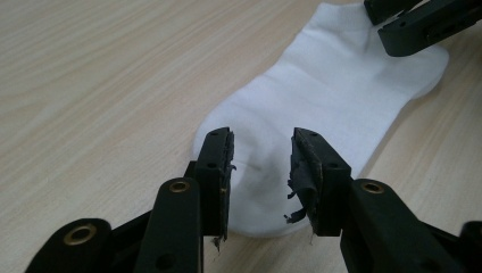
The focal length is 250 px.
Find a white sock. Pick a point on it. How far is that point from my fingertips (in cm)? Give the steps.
Where the fingertips would meet: at (262, 153), depth ≈ 11.4 cm
White sock: at (335, 90), depth ≈ 15.8 cm
Forward = object depth - fingertip depth = 15.8 - 11.4 = 4.4 cm
Right of the fingertips ≈ 5.1 cm
Down from the fingertips ≈ -3.7 cm
Total distance = sqrt(forward^2 + right^2 + down^2) = sqrt(4.4^2 + 5.1^2 + (-3.7)^2) = 7.7 cm
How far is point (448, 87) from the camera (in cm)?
16.6
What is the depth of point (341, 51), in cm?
17.1
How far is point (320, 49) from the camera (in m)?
0.172
